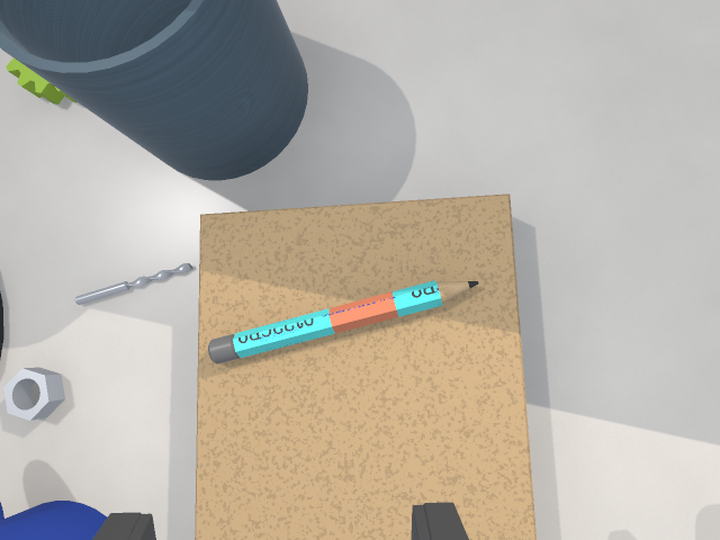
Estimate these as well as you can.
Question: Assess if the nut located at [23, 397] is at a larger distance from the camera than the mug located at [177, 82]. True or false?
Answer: true

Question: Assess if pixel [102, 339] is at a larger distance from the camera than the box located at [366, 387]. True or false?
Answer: true

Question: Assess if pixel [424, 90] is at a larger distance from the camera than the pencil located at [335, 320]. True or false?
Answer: true

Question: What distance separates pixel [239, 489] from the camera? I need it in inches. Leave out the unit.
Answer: 7

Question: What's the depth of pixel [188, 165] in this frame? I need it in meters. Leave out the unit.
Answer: 0.21

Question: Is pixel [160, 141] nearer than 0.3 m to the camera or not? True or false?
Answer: true

